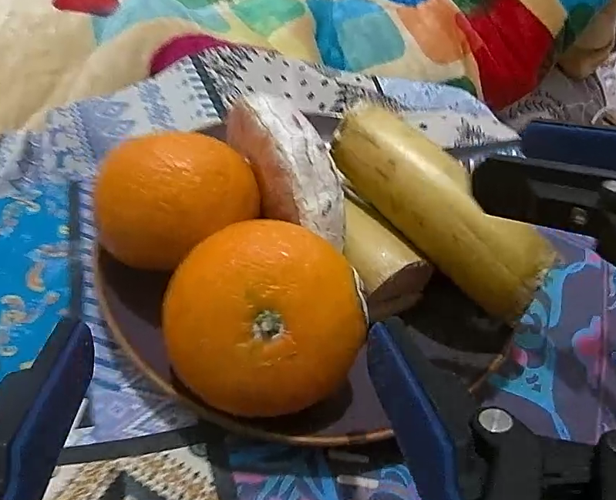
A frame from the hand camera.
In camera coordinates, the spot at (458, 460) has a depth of 7 centimetres.
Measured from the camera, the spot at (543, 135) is 16 centimetres away.
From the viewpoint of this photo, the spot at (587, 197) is 11 centimetres away.
